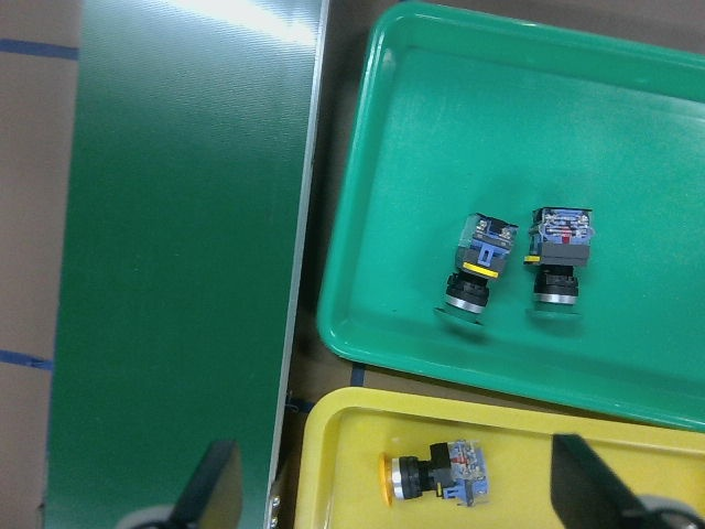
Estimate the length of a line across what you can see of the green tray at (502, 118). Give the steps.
True size ~ 25.2 cm
Opposite edges: (507, 391), (576, 32)
Apparent size = sqrt((576 - 507)**2 + (391 - 32)**2) = 366 px
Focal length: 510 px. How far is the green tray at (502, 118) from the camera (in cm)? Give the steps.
Depth = focal length * true size / apparent size = 510 * 25.2 / 366 = 35.1 cm
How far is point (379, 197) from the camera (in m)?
0.381
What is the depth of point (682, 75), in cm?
35.1
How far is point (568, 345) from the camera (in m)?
0.378
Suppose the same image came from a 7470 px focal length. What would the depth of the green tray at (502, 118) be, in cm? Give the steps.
Depth = focal length * true size / apparent size = 7470 * 25.2 / 366 = 514.3 cm
